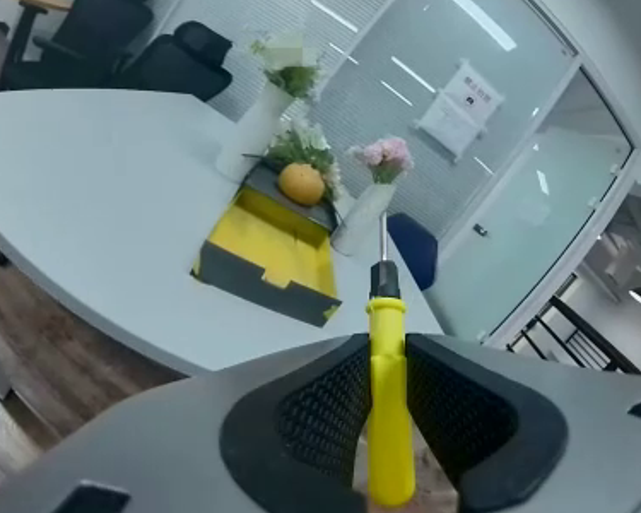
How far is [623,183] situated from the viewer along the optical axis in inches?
41.01

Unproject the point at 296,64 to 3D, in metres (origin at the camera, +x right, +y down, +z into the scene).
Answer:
(-0.064, -0.359, 0.416)

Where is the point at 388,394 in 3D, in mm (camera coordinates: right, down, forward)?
(27, 62, 109)

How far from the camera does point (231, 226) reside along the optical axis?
444mm

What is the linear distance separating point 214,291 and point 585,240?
223.1 centimetres

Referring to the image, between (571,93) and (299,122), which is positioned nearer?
(299,122)

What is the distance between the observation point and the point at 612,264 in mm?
2418

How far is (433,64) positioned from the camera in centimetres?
104.7

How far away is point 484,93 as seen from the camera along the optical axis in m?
1.053

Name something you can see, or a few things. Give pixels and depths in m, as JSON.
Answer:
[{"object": "yellow box", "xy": [265, 252], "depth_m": 0.451}, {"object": "yellow-handled screwdriver", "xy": [385, 409], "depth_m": 0.107}]

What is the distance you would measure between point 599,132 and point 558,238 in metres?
0.971

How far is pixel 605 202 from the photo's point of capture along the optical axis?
3.761 feet

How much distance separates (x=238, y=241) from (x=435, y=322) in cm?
47.3

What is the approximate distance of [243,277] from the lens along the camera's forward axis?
1.078 feet

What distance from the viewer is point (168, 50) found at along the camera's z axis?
0.974 m

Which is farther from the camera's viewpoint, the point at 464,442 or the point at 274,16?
the point at 274,16

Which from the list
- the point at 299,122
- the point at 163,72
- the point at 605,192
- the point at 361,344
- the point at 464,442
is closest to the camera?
the point at 464,442

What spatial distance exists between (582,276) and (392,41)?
181.28 inches
